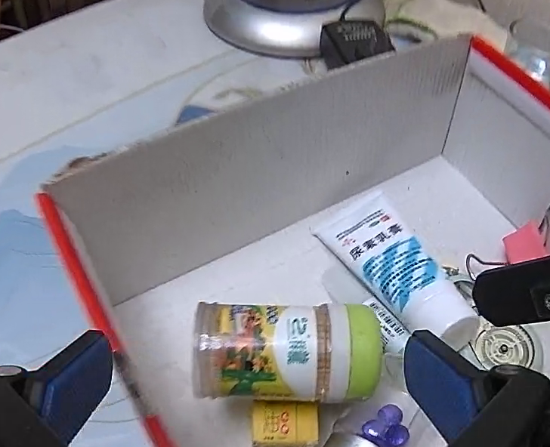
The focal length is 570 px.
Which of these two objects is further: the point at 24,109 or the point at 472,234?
the point at 24,109

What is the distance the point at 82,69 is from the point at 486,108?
13.95 inches

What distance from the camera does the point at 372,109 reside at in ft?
1.127

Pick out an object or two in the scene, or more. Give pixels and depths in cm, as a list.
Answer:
- yellow box (285, 428): 25.6 cm
- green-capped jar (288, 352): 23.7 cm
- white cardboard box (266, 170): 32.7 cm

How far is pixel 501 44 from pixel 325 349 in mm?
424

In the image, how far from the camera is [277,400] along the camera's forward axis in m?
0.248

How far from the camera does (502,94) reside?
34.1 centimetres

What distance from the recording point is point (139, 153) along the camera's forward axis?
0.266 m

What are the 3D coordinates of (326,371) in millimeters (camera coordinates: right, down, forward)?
(22, 63, 237)

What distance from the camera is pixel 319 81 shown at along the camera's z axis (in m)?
0.304

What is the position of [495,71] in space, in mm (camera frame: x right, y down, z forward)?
(143, -98, 338)

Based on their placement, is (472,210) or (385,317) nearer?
(385,317)

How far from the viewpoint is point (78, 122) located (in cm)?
44.3

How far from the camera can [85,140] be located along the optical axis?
429 millimetres

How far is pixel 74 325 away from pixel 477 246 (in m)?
0.267

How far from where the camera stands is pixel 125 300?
0.333 m

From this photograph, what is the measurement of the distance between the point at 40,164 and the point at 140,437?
0.233 m

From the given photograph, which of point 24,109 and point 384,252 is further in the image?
point 24,109
